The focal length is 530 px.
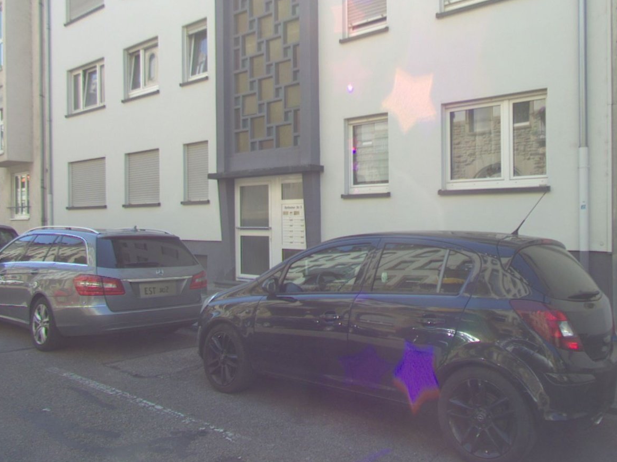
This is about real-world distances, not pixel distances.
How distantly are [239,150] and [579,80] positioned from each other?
7163 millimetres

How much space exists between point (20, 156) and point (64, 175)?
265cm

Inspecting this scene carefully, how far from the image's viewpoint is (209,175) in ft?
40.2

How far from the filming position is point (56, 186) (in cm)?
1752

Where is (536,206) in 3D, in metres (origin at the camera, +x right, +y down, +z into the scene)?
(3.24, -0.34, 7.26)

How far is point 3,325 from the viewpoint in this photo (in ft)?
28.1

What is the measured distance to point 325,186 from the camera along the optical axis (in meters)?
9.92

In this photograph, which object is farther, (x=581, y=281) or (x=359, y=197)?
(x=359, y=197)

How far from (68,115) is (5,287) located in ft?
36.1

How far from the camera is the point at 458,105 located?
8.16 meters

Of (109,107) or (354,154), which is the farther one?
(109,107)

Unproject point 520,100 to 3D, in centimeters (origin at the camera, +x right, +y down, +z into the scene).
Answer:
(314, -188, 753)

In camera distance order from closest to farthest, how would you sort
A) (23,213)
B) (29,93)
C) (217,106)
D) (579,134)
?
(579,134), (217,106), (29,93), (23,213)

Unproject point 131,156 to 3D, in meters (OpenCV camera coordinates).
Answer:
(-4.77, -1.96, 14.74)

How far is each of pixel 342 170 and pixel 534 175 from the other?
3458 millimetres

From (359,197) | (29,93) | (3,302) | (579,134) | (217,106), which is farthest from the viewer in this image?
(29,93)

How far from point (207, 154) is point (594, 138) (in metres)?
8.45

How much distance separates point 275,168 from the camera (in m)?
10.7

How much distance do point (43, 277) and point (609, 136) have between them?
7313mm

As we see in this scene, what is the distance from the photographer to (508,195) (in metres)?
7.55

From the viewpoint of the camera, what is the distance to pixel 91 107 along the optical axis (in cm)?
1865

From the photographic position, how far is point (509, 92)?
24.7ft

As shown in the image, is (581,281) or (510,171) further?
(510,171)
